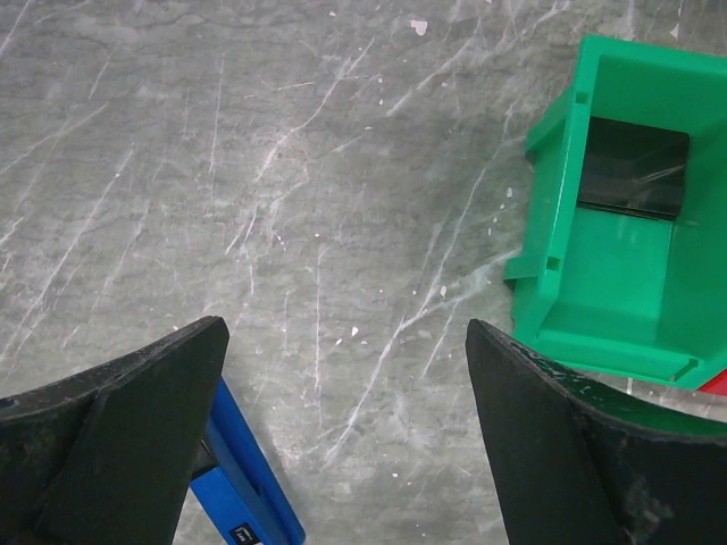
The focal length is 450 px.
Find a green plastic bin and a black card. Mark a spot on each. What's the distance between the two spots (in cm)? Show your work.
Green plastic bin: pixel (615, 283), depth ≈ 30.5 cm
Black card: pixel (632, 168), depth ≈ 29.9 cm
Gap across the image ≈ 7.8 cm
Depth gap = 30.5 - 29.9 = 0.6 cm
Total distance = sqrt(gap across the image^2 + depth gap^2) = sqrt(7.8^2 + 0.6^2) = 7.8 cm
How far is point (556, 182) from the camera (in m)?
0.24
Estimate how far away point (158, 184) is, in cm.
31.8
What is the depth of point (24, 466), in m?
0.06
